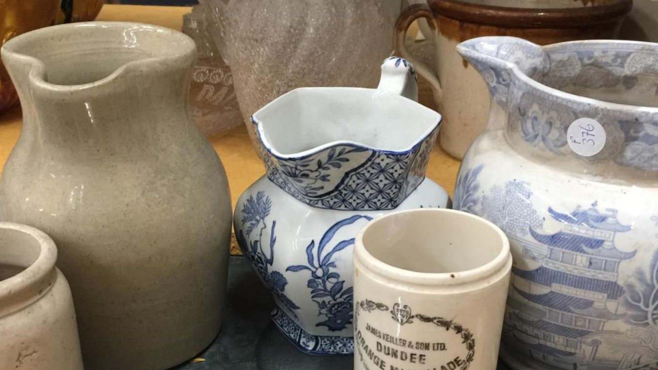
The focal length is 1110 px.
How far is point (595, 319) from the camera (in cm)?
58.9
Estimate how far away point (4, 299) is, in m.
0.548
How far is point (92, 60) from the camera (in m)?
0.647
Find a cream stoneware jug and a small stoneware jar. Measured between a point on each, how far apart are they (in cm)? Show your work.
Cream stoneware jug: pixel (121, 188), depth ≈ 60.1 cm
Small stoneware jar: pixel (426, 318), depth ≈ 55.2 cm
Offset across the image ≈ 17.6 cm
Depth offset = 60.1 - 55.2 = 4.9 cm
Straight-line distance = √(offset across the image² + depth offset²) = √(17.6² + 4.9²) = 18.3 cm
